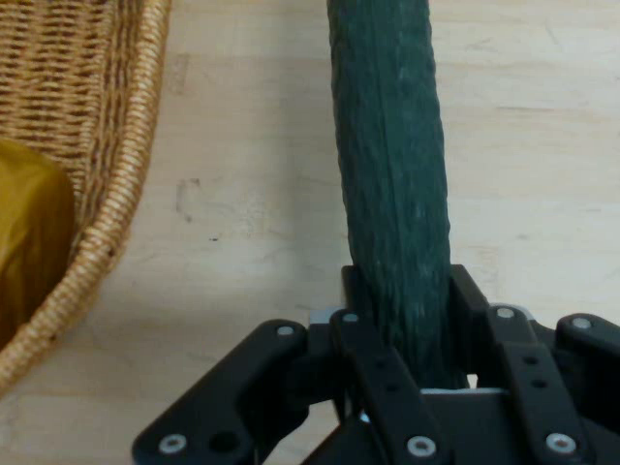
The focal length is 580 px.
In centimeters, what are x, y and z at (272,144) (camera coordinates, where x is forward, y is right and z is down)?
(28.3, -1.8, -4.2)

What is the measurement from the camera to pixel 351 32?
18.5cm

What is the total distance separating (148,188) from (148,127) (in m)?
0.070

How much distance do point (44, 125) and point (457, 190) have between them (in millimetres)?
197

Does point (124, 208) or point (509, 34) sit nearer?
point (124, 208)

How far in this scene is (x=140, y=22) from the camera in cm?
21.7

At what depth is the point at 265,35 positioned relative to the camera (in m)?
0.301

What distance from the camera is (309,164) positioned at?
281 millimetres

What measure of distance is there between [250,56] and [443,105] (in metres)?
0.100

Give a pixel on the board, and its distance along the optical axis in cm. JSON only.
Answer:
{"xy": [242, 194], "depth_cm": 27.6}

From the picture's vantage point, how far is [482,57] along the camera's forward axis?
0.298 meters

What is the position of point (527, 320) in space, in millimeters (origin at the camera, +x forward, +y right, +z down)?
(145, 53, 22)

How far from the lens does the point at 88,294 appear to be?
197mm

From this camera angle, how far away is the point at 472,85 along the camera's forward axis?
29.4cm

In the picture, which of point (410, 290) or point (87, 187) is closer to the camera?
point (410, 290)

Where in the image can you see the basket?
(107, 164)

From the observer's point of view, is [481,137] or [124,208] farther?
[481,137]

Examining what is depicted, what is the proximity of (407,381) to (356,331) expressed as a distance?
0.086 feet

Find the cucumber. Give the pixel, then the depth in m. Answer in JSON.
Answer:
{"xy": [393, 184], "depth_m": 0.175}

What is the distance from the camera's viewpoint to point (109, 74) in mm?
286
